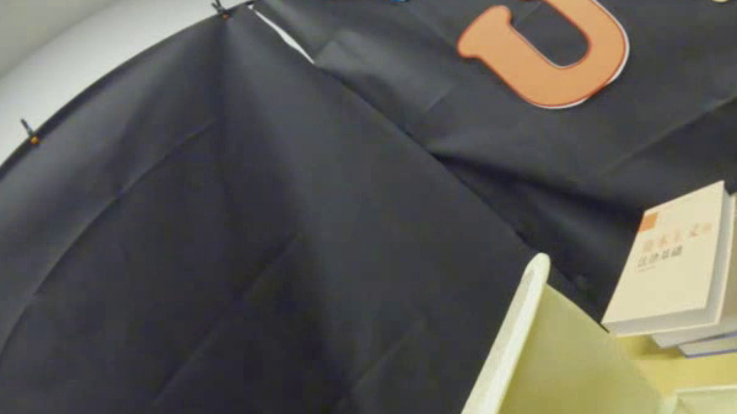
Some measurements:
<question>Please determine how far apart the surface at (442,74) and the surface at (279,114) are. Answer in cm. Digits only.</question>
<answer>46</answer>
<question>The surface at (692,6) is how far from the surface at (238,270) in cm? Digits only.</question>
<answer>113</answer>
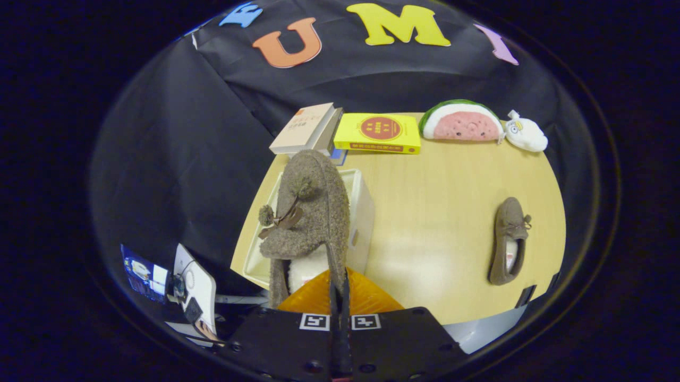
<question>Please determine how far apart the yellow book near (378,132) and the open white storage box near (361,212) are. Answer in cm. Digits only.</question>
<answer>33</answer>
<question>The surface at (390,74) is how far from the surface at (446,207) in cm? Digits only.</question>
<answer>65</answer>
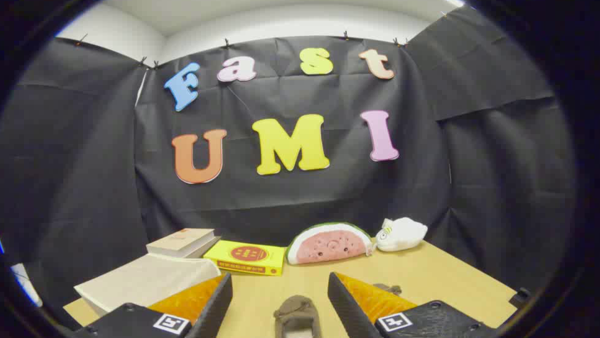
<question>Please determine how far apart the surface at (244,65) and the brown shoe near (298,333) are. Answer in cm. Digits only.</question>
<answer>145</answer>
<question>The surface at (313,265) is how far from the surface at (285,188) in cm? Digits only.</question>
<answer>47</answer>
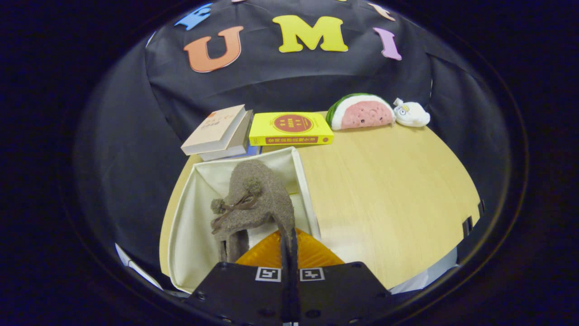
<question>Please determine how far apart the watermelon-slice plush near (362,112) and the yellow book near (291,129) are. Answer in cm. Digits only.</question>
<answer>27</answer>
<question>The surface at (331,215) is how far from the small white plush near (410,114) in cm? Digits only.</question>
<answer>62</answer>
